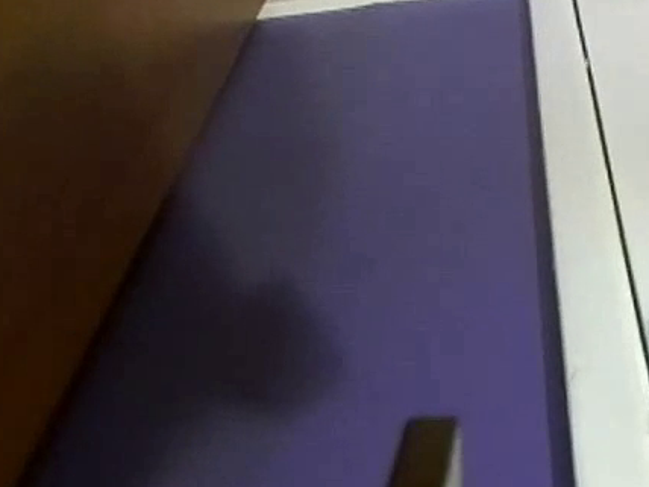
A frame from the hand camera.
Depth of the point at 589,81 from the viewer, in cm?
94 centimetres
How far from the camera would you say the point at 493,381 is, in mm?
624 millimetres
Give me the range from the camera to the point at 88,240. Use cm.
76 centimetres
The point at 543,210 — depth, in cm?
78 centimetres
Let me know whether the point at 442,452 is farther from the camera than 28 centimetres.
No
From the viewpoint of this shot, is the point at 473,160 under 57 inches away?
Yes
